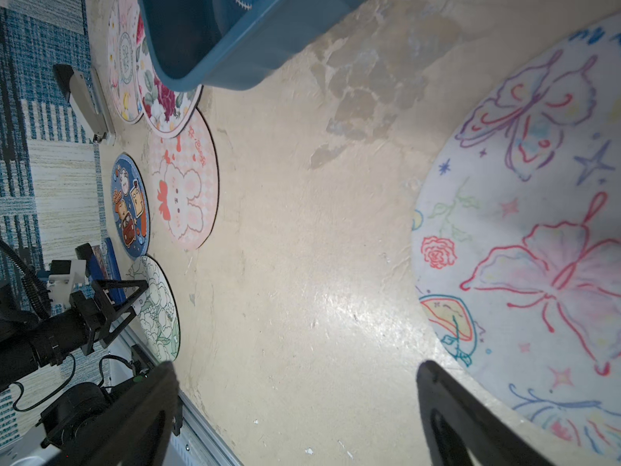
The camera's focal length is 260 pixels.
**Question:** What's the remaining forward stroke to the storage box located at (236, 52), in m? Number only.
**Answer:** 0.130

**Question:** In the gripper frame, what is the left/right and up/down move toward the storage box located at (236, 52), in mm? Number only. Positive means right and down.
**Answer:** -40, -108

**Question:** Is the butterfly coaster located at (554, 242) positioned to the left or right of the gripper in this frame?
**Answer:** right

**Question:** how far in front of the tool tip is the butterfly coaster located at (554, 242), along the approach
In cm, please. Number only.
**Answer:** 5.0

